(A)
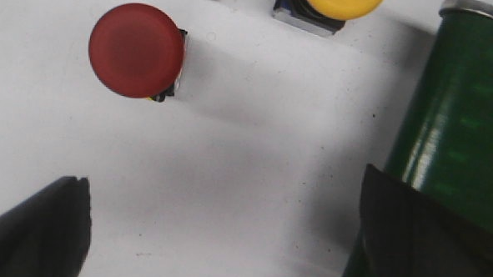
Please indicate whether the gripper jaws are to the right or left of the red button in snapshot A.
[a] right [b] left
[a] right
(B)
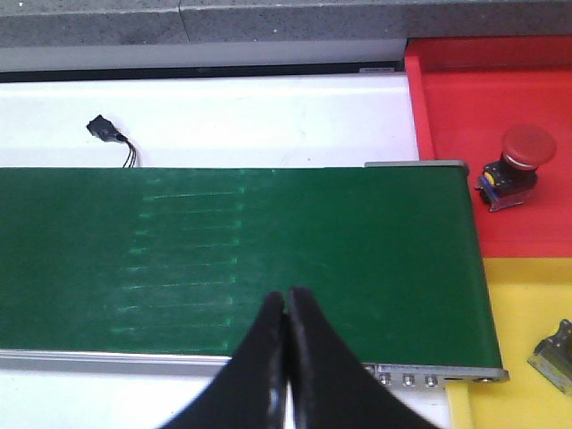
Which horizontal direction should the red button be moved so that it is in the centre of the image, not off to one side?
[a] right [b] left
[b] left
